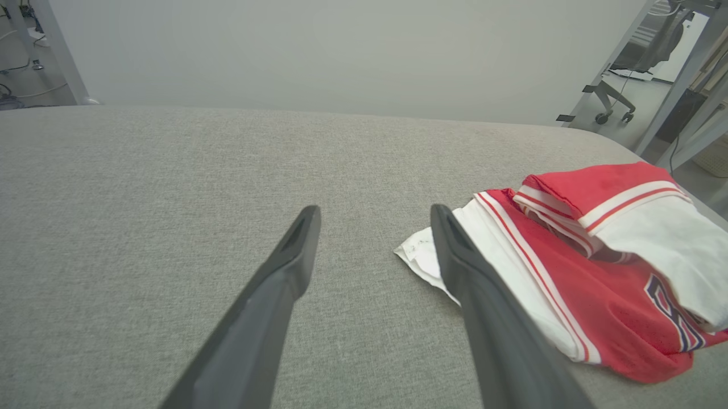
Relative to the camera, the spot at pixel (x=275, y=164) sits at a depth of 10.8 inches.
Relative to the camera, the garment located at (x=596, y=267) sits at a depth of 8.5 inches.
Relative to the camera, the spot at pixel (x=224, y=334) sits at a depth of 2.4 inches.
Relative to the camera, the spot at pixel (x=150, y=70) sits at a depth of 20.2 inches.
Relative to the camera, the spot at pixel (x=87, y=145) sits at a depth of 10.1 inches.
Relative to the camera, the spot at pixel (x=350, y=131) sits at a depth of 14.1 inches.
From where the picture was taken, the spot at pixel (x=669, y=327) is about 7.0 inches away.
